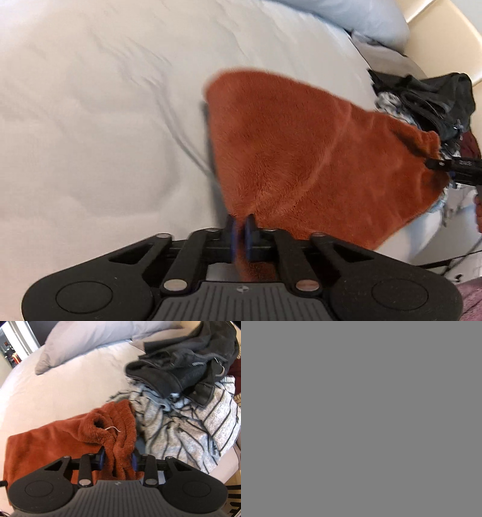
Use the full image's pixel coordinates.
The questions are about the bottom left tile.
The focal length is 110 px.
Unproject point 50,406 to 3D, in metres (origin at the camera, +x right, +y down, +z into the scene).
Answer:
(-0.264, -0.062, 0.371)

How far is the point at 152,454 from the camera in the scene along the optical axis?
18.7 cm

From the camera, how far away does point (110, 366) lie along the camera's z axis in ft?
1.368

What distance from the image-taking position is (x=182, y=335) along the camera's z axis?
1.126 ft

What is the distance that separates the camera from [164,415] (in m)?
0.212

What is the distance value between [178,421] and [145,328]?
23.01 inches

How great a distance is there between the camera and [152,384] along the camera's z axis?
159 mm

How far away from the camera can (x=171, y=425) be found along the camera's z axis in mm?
190

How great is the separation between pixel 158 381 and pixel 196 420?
9.7 centimetres

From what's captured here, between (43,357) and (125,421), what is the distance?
0.735 meters

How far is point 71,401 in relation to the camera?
360 millimetres

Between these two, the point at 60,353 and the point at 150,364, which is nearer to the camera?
the point at 150,364

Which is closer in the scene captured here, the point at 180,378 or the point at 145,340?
the point at 180,378

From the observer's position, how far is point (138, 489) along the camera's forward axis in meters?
0.051

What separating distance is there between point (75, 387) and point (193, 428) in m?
0.401

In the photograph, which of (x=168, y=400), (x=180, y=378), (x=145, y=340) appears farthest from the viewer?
(x=145, y=340)

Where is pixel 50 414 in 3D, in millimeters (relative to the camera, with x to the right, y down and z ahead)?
(-244, -29, 351)
